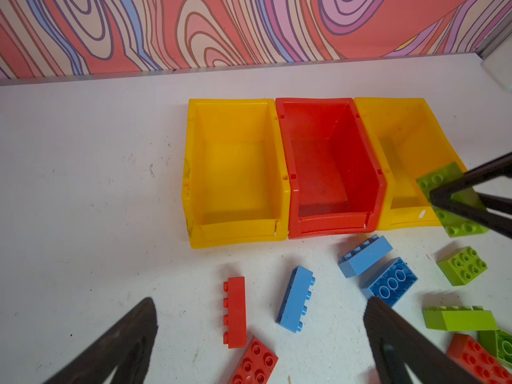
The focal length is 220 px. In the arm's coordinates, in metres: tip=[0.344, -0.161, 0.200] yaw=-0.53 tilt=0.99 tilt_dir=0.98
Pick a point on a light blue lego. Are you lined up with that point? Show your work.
Light blue lego: at (295, 299)
Going straight down, the gripper lands at: (243, 317)
Gap right in the picture ≈ 0.058 m
Gap up in the picture ≈ 0.017 m
Picture right, in the arm's axes = (cos(yaw), sin(yaw)) = (cos(-0.53), sin(-0.53)) = (0.863, -0.506)
Picture up, in the arm's axes = (-sin(yaw), cos(yaw)) = (0.506, 0.863)
Move = gap right * picture right + gap up * picture up = 0.058 * (0.863, -0.506) + 0.017 * (0.506, 0.863) = (0.059, -0.015) m
Goal = tip + move = (0.344, -0.161) + (0.059, -0.015) = (0.403, -0.176) m
Length of the move = sqrt(0.059^2 + (-0.015)^2) = 0.061 m
Lined up (within 0.02 m)? 0.061 >= 0.02, so no
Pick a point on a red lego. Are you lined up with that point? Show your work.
Red lego: at (235, 313)
Going straight down, the gripper lands at: (243, 317)
Gap right in the picture ≈ -0.009 m
Gap up in the picture ≈ 0.004 m
Picture right, in the arm's axes = (cos(yaw), sin(yaw)) = (cos(-0.53), sin(-0.53)) = (0.863, -0.506)
Picture up, in the arm's axes = (-sin(yaw), cos(yaw)) = (0.506, 0.863)
Move = gap right * picture right + gap up * picture up = -0.009 * (0.863, -0.506) + 0.004 * (0.506, 0.863) = (-0.006, 0.008) m
Goal = tip + move = (0.344, -0.161) + (-0.006, 0.008) = (0.338, -0.153) m
Length of the move = sqrt((-0.006)^2 + 0.008^2) = 0.010 m
Lined up (within 0.02 m)? 0.010 < 0.02, so yes
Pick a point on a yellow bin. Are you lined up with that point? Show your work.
Yellow bin: at (400, 223)
Going straight down, the gripper lands at: (243, 317)
Gap right in the picture ≈ 0.208 m
Gap up in the picture ≈ 0.103 m
Picture right, in the arm's axes = (cos(yaw), sin(yaw)) = (cos(-0.53), sin(-0.53)) = (0.863, -0.506)
Picture up, in the arm's axes = (-sin(yaw), cos(yaw)) = (0.506, 0.863)
Move = gap right * picture right + gap up * picture up = 0.208 * (0.863, -0.506) + 0.103 * (0.506, 0.863) = (0.232, -0.016) m
Goal = tip + move = (0.344, -0.161) + (0.232, -0.016) = (0.576, -0.177) m
Length of the move = sqrt(0.232^2 + (-0.016)^2) = 0.233 m
Lined up (within 0.02 m)? 0.233 >= 0.02, so no
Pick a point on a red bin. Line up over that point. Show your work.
Red bin: at (330, 225)
Going straight down, the gripper lands at: (243, 317)
Gap right in the picture ≈ 0.108 m
Gap up in the picture ≈ 0.097 m
Picture right, in the arm's axes = (cos(yaw), sin(yaw)) = (cos(-0.53), sin(-0.53)) = (0.863, -0.506)
Picture up, in the arm's axes = (-sin(yaw), cos(yaw)) = (0.506, 0.863)
Move = gap right * picture right + gap up * picture up = 0.108 * (0.863, -0.506) + 0.097 * (0.506, 0.863) = (0.142, 0.029) m
Goal = tip + move = (0.344, -0.161) + (0.142, 0.029) = (0.486, -0.132) m
Length of the move = sqrt(0.142^2 + 0.029^2) = 0.145 m
Already lined up (within 0.02 m)? 0.145 >= 0.02, so no
